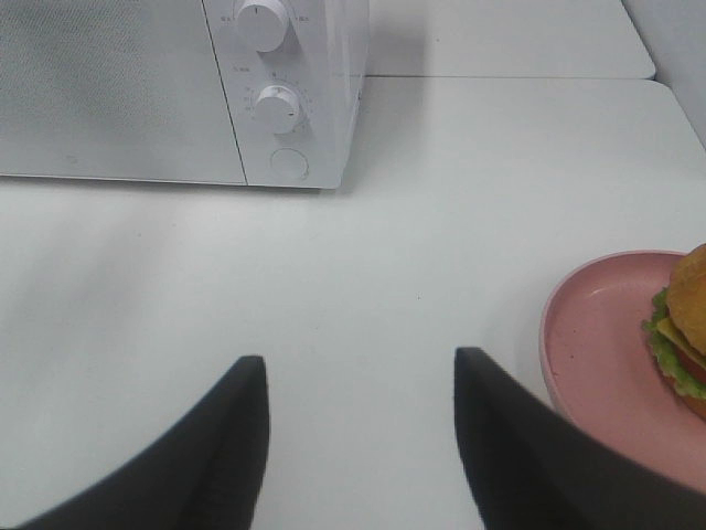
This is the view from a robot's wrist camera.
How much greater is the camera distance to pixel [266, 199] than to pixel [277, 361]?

About 13.2cm

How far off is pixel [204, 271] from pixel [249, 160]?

About 11.1cm

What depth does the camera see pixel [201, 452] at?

About 7.9cm

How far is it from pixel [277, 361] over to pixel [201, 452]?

About 35.1cm

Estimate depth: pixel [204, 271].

About 49.1cm

